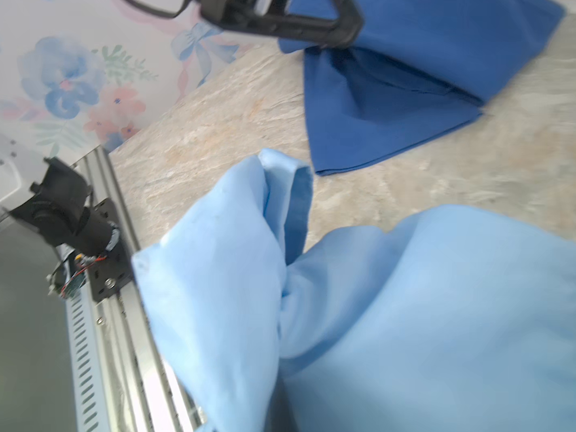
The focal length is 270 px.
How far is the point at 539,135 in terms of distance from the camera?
13.91 inches

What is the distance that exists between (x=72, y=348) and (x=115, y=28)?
563mm

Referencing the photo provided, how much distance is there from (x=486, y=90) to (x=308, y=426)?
416 mm

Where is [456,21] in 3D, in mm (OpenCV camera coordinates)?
(212, -234, 380)

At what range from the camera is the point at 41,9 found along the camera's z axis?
438 millimetres

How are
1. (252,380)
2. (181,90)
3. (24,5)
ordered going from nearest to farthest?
1. (252,380)
2. (24,5)
3. (181,90)

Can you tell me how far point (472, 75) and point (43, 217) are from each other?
57.2 cm

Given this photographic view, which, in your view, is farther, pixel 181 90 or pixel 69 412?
pixel 181 90

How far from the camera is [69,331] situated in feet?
1.193

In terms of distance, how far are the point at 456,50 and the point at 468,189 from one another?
0.171 metres

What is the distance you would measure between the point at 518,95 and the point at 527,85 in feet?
0.064

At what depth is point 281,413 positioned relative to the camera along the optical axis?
0.223 feet

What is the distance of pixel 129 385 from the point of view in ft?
1.005

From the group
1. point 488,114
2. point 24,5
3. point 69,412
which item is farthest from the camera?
point 24,5

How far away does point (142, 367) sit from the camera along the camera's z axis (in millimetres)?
315

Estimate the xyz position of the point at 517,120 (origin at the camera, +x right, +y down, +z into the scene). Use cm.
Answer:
(27.7, -10.9, 37.1)

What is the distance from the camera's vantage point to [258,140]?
1.571ft

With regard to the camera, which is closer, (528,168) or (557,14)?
(528,168)

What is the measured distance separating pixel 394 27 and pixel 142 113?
56.2 cm

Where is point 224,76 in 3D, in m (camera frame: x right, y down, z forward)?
(-0.153, -0.308, 0.630)

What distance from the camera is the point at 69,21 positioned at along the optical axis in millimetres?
470

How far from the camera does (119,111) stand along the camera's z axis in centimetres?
60.6

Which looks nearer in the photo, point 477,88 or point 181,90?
point 477,88
